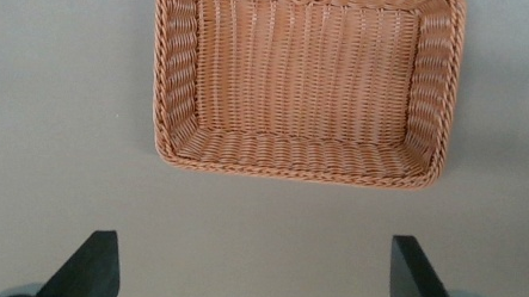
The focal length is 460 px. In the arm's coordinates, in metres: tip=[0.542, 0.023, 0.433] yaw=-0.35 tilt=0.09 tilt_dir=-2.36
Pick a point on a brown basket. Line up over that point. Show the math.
Brown basket: at (306, 74)
Where the gripper would land: (288, 79)
Error right in the picture ≈ 0.023 m
Error up in the picture ≈ 0.005 m
Picture right, in the arm's axes = (cos(yaw), sin(yaw)) = (cos(-0.35), sin(-0.35)) = (0.939, -0.343)
Picture up, in the arm's axes = (-sin(yaw), cos(yaw)) = (0.343, 0.939)
Move = error right × picture right + error up × picture up = 0.023 × (0.939, -0.343) + 0.005 × (0.343, 0.939) = (0.023, -0.003) m
Goal = tip + move = (0.542, 0.023) + (0.023, -0.003) = (0.565, 0.020) m
Distance to move = √(0.023² + (-0.003)²) = 0.023 m
Lined up before the move (within 0.02 m)? 0.023 ≥ 0.02, so no
